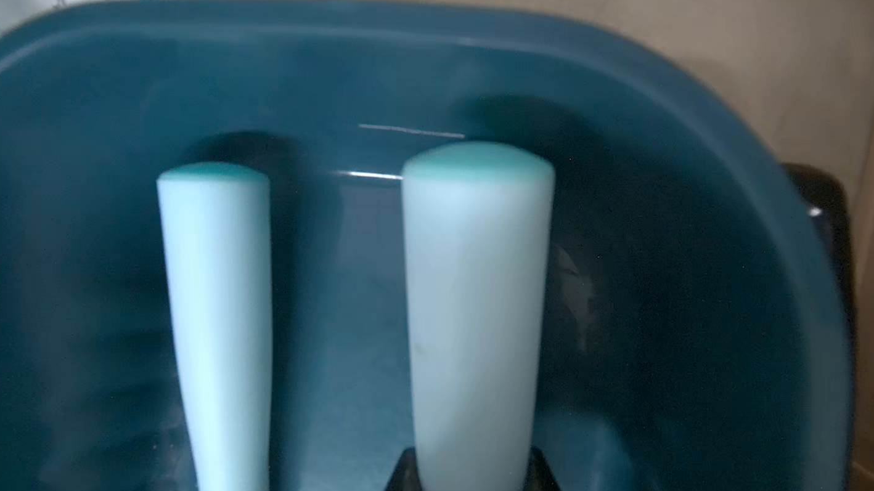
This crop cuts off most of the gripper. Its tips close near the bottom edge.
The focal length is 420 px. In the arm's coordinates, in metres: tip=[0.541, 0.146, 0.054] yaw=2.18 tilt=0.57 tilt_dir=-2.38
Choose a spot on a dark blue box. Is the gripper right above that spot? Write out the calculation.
Dark blue box: at (76, 71)
Spot straight below the gripper: (471, 482)
Offset right in the image: about -0.072 m
Offset up in the image: about 0.078 m
Image right, in the arm's axes = (cos(yaw), sin(yaw)) = (cos(2.18), sin(2.18)) = (-0.572, 0.820)
Image up, in the arm's axes = (-sin(yaw), cos(yaw)) = (-0.820, -0.572)
Move = offset right * image right + offset up * image up = -0.072 * (-0.572, 0.820) + 0.078 * (-0.820, -0.572) = (-0.023, -0.104) m
Target = tip + move = (0.541, 0.146) + (-0.023, -0.104) = (0.518, 0.042) m
Distance to move = sqrt((-0.023)^2 + (-0.104)^2) = 0.107 m
Lined up (within 0.02 m)? 0.107 >= 0.02, so no
